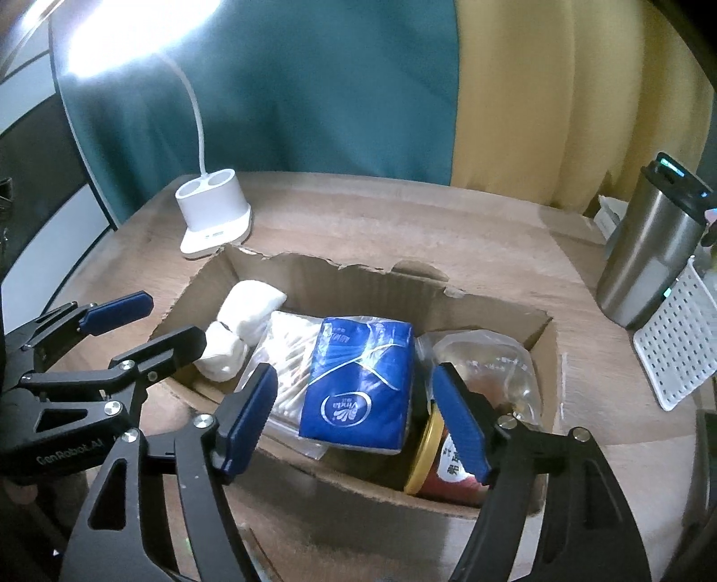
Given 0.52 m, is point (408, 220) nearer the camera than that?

yep

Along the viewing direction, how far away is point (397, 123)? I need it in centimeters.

33.2 cm

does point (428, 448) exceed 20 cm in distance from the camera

nope

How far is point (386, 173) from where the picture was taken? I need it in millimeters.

410 mm

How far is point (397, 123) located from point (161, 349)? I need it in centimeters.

38.1 cm

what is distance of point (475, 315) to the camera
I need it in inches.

6.4 in

